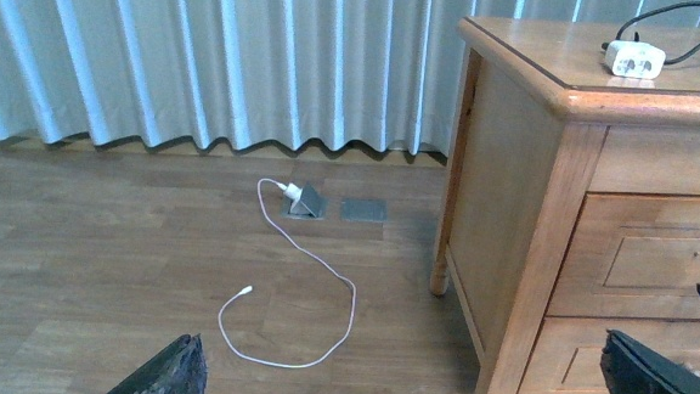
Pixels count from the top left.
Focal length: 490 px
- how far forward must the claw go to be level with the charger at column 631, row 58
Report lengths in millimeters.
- Approx. 364 mm.
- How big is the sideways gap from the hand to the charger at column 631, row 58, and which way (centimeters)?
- Looks like 23.4 cm right.
